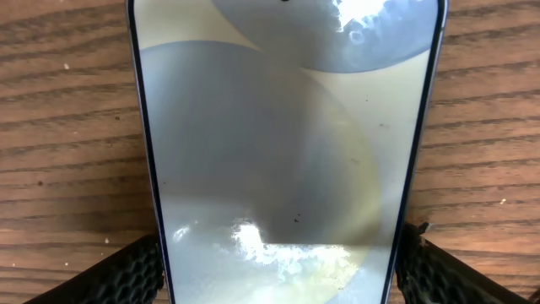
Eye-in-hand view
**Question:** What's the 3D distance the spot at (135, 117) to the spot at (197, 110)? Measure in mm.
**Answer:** Around 23 mm.

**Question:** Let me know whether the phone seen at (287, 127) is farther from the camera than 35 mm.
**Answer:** Yes.

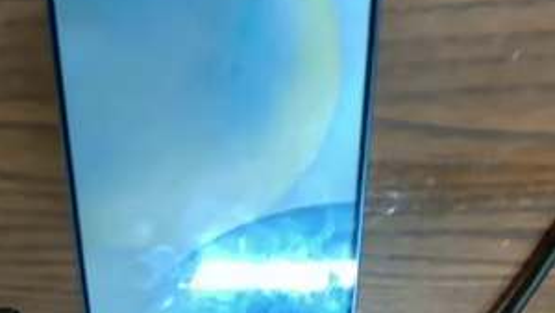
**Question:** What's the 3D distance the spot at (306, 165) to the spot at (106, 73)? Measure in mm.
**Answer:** Around 53 mm.

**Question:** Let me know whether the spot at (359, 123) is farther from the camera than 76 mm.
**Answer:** Yes.

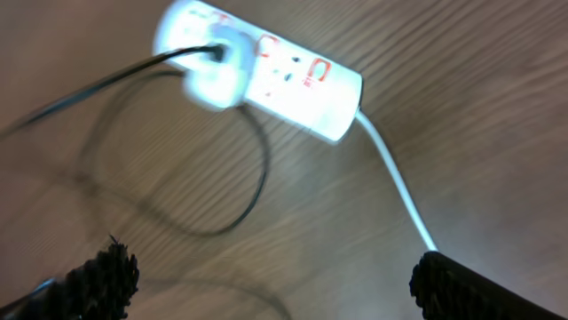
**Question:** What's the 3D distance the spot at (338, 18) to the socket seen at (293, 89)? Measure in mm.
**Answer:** Around 82 mm.

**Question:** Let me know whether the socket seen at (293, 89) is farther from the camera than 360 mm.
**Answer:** No.

